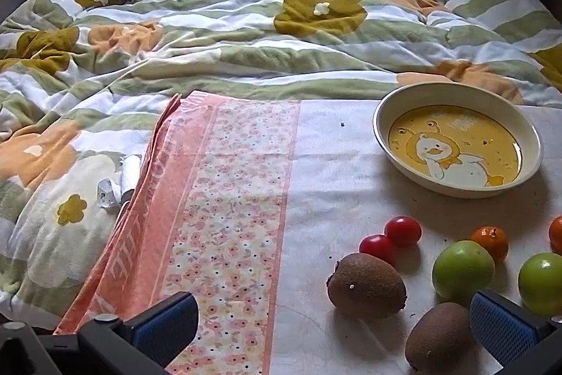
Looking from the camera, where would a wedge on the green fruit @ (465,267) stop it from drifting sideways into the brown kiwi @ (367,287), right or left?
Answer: left
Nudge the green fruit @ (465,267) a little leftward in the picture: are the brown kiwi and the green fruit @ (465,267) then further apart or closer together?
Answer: closer together
